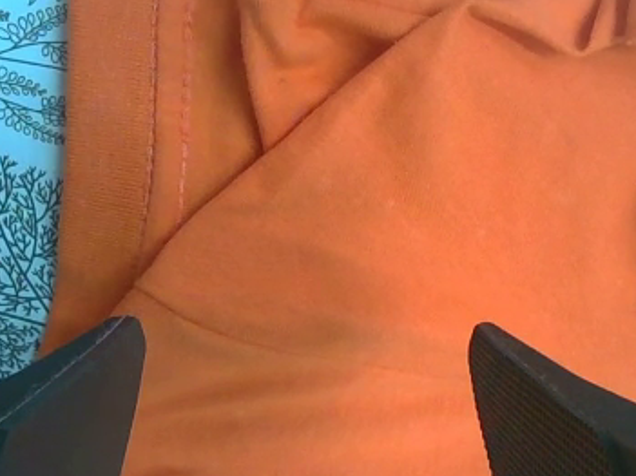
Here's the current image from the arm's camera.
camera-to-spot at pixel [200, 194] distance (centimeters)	18.0
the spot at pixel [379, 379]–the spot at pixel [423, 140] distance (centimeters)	6.6
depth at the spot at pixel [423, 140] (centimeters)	17.7
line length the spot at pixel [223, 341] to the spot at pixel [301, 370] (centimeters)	2.3
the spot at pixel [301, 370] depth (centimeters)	19.1
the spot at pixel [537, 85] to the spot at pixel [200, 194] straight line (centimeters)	9.1
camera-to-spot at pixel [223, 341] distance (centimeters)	18.3
